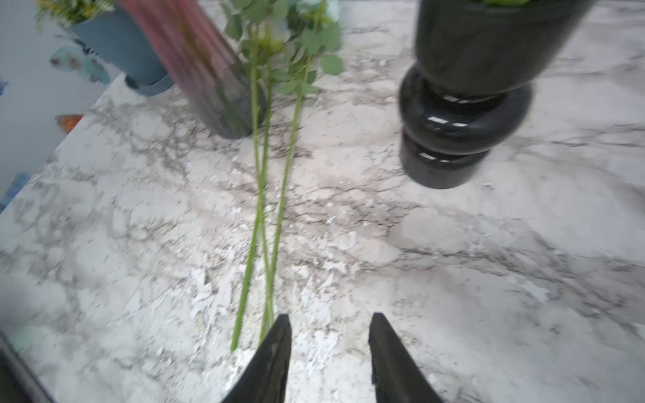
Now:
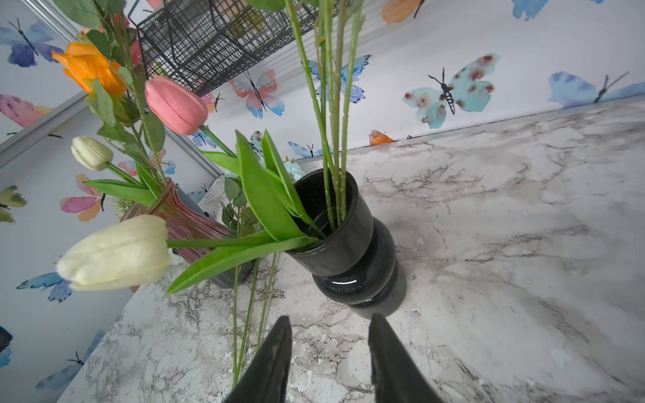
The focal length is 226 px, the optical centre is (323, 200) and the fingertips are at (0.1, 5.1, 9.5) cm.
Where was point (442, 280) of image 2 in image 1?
[522, 158]
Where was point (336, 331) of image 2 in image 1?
[386, 197]
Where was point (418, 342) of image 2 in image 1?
[488, 215]
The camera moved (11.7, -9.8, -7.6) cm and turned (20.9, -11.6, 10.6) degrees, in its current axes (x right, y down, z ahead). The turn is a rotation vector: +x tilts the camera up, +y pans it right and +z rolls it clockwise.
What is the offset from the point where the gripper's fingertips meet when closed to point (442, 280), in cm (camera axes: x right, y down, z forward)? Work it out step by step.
Same point in image 1: (522, 158)
Lens distortion: small
With the camera's turn undone = (522, 158) rotated by (-20.9, 11.6, -10.6) degrees = (605, 193)
Disparity in x = 605 - 442 = 163 px
Pixels from centre = 605 - 323 = 282 px
Depth = (focal length × move right - pixels from centre × move ahead) / disparity = (226 × 11.7 - 282 × (-7.6)) / 163 = (2644.2 - (-2143.2)) / 163 = 4787.4 / 163 = 29.4 cm
Right of the camera ≈ 15.5 cm
Down from the camera ≈ 9.7 cm
From the fingertips = (right, down, depth) - fingertips = (15.5, 9.7, 29.4) - (0.1, 5.1, 9.5) = (15.4, 4.6, 19.9) cm
Between the fingers? no
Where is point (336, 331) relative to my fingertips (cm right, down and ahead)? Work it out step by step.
Same point in image 1: (386, 197)
Lens distortion: small
With the camera's turn undone = (386, 197) rotated by (-20.9, 11.6, -10.6) degrees = (451, 268)
Disparity in x = 451 - 336 = 115 px
Pixels from centre = 451 - 323 = 128 px
Depth = (focal length × move right - pixels from centre × move ahead) / disparity = (226 × 11.7 - 128 × (-7.6)) / 115 = (2644.2 - (-972.8)) / 115 = 3617 / 115 = 31.5 cm
Right of the camera ≈ 1.8 cm
Down from the camera ≈ 17.2 cm
From the fingertips = (right, down, depth) - fingertips = (1.8, 17.2, 31.5) - (0.1, 5.1, 9.5) = (1.7, 12.1, 22.0) cm
Between the fingers? no
